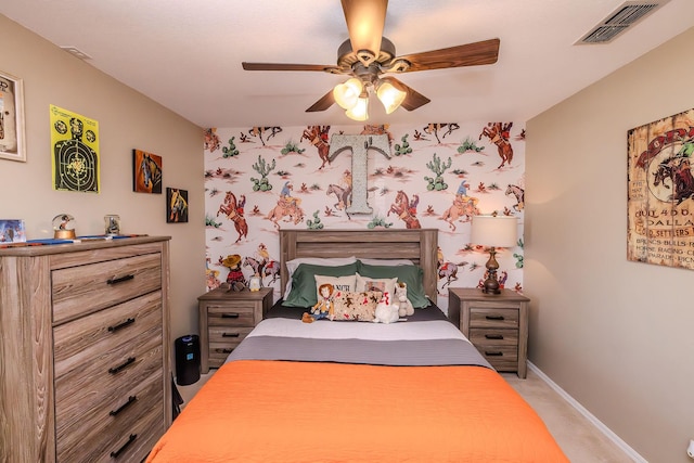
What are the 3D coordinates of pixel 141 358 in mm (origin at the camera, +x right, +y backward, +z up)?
(-1128, -1834, -696)

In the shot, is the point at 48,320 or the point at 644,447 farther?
the point at 644,447

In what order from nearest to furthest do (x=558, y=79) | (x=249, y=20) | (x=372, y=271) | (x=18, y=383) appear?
(x=18, y=383)
(x=249, y=20)
(x=558, y=79)
(x=372, y=271)

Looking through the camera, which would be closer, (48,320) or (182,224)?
(48,320)

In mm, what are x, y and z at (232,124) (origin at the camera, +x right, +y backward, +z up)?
(-1158, -3383, 1087)

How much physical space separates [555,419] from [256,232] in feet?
9.91

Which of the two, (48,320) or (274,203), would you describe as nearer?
(48,320)

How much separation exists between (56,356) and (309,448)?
3.54ft

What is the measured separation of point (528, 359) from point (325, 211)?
2483 mm

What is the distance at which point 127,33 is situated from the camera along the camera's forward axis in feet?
5.60

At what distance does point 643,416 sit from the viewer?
1959 mm

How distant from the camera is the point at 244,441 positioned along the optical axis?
3.90 ft

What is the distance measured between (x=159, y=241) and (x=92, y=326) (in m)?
0.61

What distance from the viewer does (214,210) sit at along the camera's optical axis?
3.55 m

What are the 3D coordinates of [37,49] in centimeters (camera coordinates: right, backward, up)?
(-159, -172, 94)

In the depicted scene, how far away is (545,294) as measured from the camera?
3.03 m

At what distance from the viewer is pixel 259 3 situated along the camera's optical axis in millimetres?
1471

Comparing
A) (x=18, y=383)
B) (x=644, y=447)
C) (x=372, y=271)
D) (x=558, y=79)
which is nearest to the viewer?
(x=18, y=383)

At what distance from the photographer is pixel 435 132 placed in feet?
11.2

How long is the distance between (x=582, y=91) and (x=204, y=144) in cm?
342

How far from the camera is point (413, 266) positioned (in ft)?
10.3

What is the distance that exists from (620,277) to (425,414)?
1.75m

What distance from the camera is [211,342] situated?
3.04 metres
